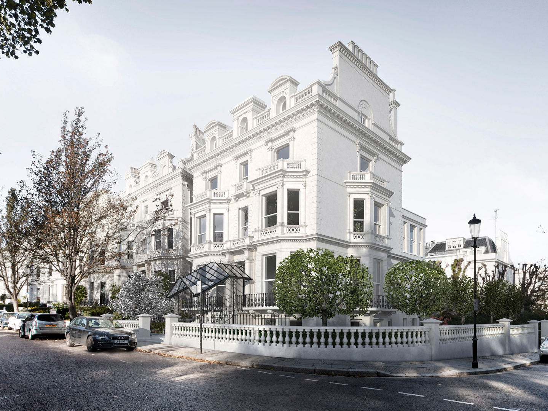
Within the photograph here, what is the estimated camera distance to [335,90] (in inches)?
1062

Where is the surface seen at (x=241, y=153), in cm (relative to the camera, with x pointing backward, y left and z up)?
(-3022, 225, 365)

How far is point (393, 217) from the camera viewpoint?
1219 inches

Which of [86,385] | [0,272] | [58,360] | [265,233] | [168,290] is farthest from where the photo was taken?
[0,272]

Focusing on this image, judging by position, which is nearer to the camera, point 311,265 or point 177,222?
point 311,265

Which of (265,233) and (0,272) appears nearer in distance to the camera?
(265,233)

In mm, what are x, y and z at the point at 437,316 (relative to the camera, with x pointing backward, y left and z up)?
(-34203, -13109, -8919)

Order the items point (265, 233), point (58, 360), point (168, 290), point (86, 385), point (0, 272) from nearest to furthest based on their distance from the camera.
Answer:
point (86, 385), point (58, 360), point (265, 233), point (168, 290), point (0, 272)

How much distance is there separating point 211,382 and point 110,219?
24178 millimetres

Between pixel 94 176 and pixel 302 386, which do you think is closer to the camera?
pixel 302 386

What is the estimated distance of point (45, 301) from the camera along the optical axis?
60631mm

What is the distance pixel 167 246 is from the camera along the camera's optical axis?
1451 inches

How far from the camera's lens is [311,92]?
82.8 feet

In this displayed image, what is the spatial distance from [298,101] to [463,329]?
15635 millimetres

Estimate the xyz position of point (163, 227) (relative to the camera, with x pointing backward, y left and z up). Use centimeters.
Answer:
(-3517, 897, -175)

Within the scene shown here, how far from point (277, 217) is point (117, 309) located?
513 inches

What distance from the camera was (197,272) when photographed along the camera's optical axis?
86.3 feet

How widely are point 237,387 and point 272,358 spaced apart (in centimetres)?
540

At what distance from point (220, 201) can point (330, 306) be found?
1547cm

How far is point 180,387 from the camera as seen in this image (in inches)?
397

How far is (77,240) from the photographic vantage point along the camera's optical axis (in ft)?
103

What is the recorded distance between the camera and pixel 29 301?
64.6m

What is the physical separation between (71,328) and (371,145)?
21.1 m
